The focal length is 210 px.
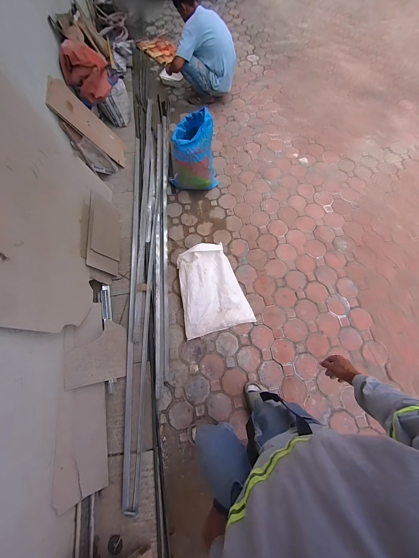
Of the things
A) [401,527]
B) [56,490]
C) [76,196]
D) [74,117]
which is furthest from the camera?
[74,117]

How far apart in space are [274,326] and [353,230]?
96.7 cm

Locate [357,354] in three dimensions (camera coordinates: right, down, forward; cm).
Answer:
(90.7, 46.2, 129.9)

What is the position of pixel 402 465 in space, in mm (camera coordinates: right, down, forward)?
(181, 174, 198)

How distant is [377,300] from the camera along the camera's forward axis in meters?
1.417

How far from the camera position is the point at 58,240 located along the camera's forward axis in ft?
3.598

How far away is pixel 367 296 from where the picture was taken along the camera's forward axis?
4.658 feet

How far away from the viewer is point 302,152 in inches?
73.06

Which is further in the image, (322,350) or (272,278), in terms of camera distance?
(272,278)

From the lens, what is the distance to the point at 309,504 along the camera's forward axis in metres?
0.229

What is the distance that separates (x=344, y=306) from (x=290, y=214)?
2.562 ft

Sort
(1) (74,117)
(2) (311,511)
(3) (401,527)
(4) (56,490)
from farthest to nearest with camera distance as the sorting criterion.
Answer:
(1) (74,117) > (4) (56,490) > (2) (311,511) > (3) (401,527)

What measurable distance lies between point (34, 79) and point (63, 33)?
2.510 ft

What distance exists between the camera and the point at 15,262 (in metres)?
0.871

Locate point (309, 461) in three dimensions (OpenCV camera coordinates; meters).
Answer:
(0.130, 0.238, 0.275)

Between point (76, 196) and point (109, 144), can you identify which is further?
point (109, 144)

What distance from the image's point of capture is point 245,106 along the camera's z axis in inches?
81.83

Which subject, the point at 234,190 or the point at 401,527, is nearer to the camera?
the point at 401,527

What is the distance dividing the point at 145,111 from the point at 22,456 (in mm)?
2606

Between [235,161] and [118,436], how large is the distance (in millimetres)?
2127

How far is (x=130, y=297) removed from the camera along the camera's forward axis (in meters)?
1.401

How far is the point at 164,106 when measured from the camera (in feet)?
6.795

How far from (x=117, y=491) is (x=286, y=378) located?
1068 mm
